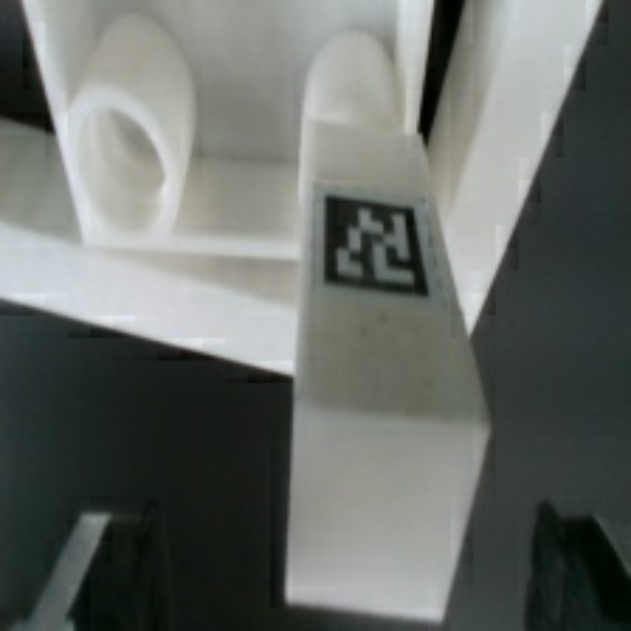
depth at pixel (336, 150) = 4 inches
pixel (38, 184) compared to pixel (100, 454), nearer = pixel (38, 184)
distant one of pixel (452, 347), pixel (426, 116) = pixel (426, 116)
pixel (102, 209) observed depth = 6 inches
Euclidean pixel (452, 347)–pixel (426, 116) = 3 inches
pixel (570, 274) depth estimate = 7 inches
